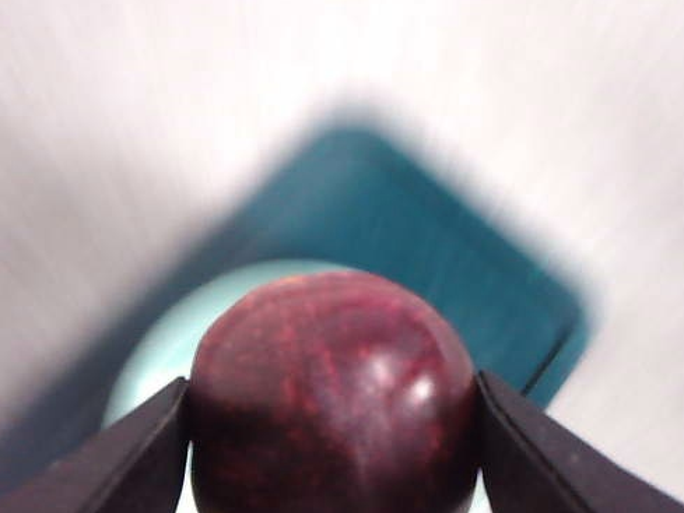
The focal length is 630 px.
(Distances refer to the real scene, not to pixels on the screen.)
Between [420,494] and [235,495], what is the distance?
2.9 centimetres

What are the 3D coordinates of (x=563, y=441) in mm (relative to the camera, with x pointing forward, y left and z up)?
(94, -32, -27)

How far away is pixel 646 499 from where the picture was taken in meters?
0.079

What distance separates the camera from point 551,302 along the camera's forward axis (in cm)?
30.0

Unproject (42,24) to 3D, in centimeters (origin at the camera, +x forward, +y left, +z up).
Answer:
(31.3, 14.9, 11.6)

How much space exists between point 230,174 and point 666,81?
0.809ft

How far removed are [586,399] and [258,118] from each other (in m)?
0.203

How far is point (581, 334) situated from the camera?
294 mm

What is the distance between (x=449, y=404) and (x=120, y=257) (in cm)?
21.8

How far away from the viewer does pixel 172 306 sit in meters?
0.279

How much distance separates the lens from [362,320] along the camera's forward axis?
0.105 metres

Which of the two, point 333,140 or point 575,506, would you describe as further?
point 333,140

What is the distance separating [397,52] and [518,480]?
27.9cm

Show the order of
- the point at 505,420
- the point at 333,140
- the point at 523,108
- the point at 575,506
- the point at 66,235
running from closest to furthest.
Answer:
1. the point at 575,506
2. the point at 505,420
3. the point at 66,235
4. the point at 333,140
5. the point at 523,108

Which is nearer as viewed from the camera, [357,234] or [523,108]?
[357,234]

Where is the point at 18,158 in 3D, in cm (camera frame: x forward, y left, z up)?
(29.3, 15.0, 4.5)

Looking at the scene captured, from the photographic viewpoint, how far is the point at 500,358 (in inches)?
11.36

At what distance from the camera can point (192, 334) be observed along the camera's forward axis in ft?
0.904

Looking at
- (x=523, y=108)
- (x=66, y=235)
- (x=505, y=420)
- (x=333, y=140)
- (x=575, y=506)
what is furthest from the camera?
(x=523, y=108)

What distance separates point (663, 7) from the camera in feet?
1.221

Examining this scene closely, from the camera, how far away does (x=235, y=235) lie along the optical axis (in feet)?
0.964

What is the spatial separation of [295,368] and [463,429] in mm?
29

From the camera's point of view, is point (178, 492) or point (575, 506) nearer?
point (575, 506)
